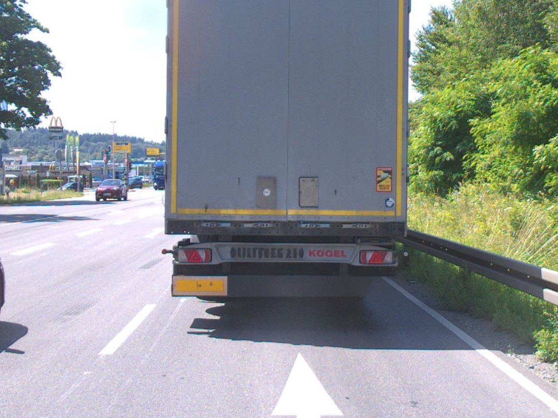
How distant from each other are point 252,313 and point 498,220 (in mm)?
10636

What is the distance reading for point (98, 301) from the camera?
34.8ft

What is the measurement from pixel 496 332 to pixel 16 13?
171 feet

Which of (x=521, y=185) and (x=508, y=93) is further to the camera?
(x=508, y=93)

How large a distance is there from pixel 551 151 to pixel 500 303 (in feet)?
36.6

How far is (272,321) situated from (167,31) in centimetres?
324

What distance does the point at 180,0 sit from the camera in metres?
8.21

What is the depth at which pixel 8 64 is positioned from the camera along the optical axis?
5869 cm

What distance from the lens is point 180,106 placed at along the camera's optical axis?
327 inches

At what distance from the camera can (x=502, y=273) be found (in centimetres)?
916

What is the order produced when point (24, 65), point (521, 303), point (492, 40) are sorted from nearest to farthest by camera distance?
1. point (521, 303)
2. point (492, 40)
3. point (24, 65)

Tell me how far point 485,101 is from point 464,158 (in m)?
2.15

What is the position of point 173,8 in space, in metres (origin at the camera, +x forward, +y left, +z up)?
(8.22, 1.09, 1.97)

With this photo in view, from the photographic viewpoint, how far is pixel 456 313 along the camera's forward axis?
9911 mm

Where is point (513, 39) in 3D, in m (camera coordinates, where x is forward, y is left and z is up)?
(35.57, -10.56, 7.25)

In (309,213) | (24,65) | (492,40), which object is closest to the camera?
(309,213)

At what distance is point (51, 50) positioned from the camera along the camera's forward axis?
57.0 metres

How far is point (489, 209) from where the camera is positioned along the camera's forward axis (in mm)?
20712

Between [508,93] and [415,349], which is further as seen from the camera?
[508,93]

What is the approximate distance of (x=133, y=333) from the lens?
27.3ft

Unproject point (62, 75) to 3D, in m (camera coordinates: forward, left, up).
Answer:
(57.24, 15.48, 9.09)

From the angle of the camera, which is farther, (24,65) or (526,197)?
(24,65)

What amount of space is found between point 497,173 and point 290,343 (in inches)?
800
